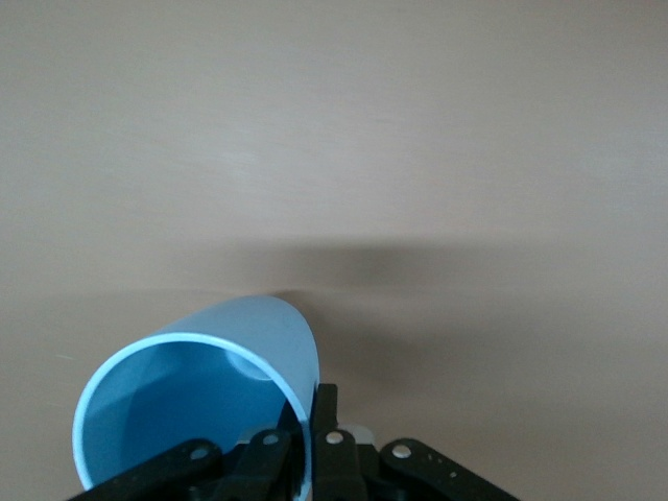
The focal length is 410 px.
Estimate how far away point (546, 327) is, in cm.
28.3
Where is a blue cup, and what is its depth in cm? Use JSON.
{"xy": [216, 376], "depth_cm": 20.8}
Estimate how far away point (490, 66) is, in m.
0.258
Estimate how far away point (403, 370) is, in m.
0.285
